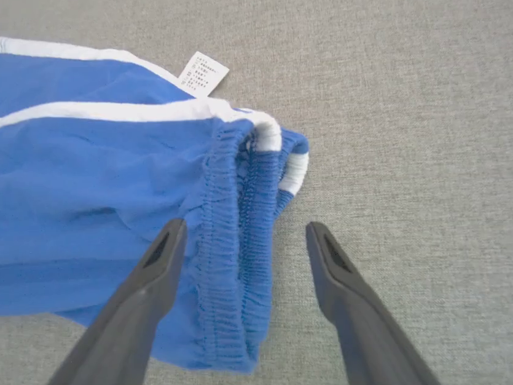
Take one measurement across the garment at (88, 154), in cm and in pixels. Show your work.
True span ≈ 17.5 cm
Endpoints: (52, 312), (113, 50)
Apparent span = √((113 − 52)² + (312 − 50)²) = 269 px
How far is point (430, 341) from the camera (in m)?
0.13
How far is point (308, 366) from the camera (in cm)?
14.0
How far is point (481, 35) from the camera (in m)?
0.16
